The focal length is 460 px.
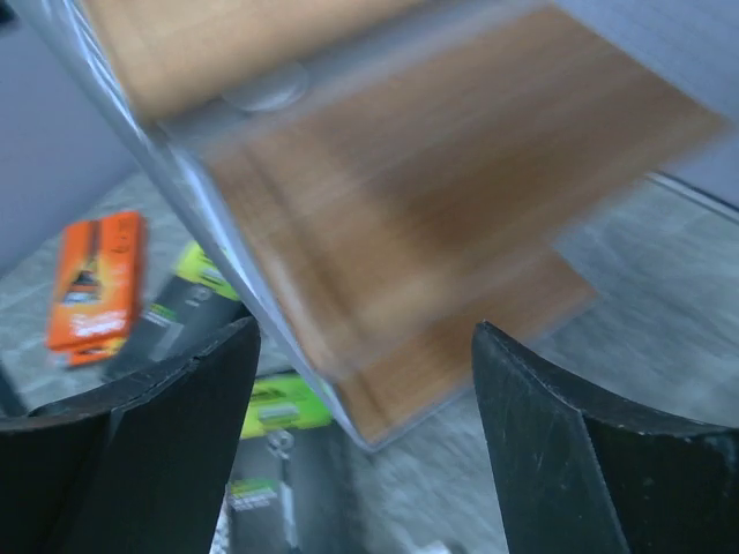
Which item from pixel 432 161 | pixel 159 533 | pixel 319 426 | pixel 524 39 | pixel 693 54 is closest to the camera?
pixel 159 533

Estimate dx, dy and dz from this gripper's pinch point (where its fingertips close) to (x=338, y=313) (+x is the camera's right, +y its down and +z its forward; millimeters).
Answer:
(-16, 2, 95)

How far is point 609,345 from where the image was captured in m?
0.47

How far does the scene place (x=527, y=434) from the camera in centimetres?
9.2

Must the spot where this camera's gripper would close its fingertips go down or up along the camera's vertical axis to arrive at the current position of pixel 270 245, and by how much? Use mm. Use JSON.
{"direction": "up", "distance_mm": 36}

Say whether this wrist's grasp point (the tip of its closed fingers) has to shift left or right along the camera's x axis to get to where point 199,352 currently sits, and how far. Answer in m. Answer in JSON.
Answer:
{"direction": "left", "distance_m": 0.038}

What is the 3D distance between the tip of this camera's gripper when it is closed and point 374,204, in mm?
141

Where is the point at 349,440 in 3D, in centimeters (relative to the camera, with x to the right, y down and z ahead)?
(-2.9, 16.8, 45.9)

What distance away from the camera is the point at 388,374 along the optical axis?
0.46 metres

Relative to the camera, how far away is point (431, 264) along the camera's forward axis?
0.838ft

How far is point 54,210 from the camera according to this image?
641mm

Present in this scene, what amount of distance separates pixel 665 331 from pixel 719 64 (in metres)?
0.27

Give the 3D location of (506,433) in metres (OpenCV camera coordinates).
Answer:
(0.030, 0.038, 0.107)

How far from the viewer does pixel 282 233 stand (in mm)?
269

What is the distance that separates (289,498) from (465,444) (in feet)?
0.57

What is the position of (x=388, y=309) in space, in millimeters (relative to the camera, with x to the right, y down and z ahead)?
(6, 19, 245)

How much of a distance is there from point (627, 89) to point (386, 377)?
0.32 m

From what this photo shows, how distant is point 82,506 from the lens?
0.07 m

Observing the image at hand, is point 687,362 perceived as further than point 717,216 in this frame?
No

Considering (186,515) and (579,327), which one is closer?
(186,515)

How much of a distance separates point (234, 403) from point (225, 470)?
0.68 inches

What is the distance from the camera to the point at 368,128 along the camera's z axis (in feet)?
1.00

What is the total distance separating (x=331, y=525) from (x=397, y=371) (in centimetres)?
15.2

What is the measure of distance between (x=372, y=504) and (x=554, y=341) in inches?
9.81

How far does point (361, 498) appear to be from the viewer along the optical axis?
434 mm

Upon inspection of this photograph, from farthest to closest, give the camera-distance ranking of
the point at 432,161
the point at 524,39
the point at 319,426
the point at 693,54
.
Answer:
1. the point at 693,54
2. the point at 319,426
3. the point at 524,39
4. the point at 432,161

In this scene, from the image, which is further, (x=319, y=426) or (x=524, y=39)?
(x=319, y=426)
